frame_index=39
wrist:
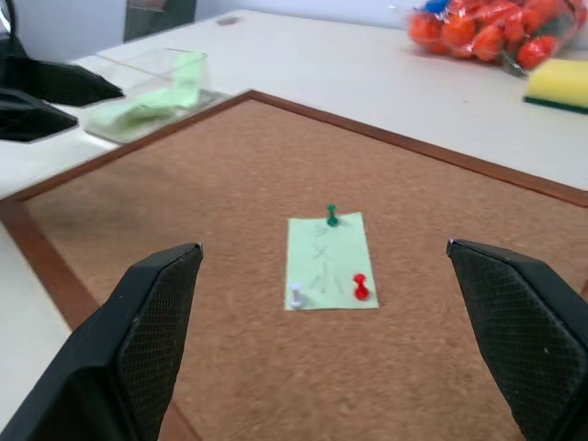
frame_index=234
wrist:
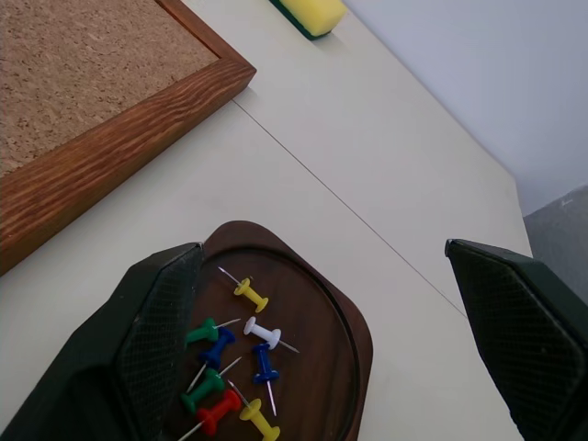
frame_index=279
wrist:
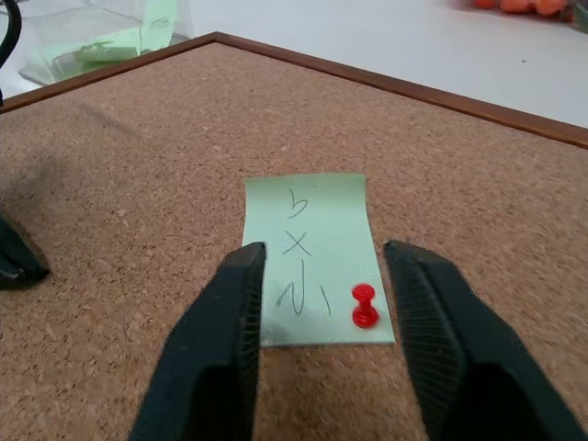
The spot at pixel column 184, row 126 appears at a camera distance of 21.3 centimetres.
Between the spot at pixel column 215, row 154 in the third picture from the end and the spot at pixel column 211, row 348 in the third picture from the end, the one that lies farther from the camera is the spot at pixel column 215, row 154 in the third picture from the end.
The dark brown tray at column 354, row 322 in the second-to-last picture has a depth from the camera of 18.9 centimetres.
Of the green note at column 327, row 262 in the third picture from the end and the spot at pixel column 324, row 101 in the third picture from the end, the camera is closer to the green note at column 327, row 262 in the third picture from the end.
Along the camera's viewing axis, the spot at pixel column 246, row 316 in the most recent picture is 6.7 centimetres out.
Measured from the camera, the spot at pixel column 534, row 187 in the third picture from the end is 25.4 centimetres away.
